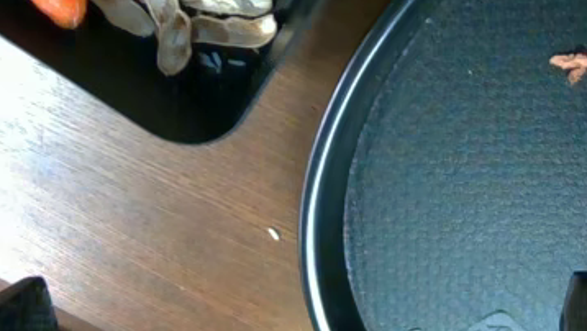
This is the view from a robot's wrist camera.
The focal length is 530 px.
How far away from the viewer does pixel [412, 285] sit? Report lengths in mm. 244
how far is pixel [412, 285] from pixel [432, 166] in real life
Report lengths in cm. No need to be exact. 6
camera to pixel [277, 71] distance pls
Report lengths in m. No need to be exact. 0.21
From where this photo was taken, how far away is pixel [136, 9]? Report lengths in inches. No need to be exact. 8
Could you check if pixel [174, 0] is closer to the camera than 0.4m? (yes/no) Yes
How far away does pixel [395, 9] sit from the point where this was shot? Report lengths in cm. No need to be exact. 18
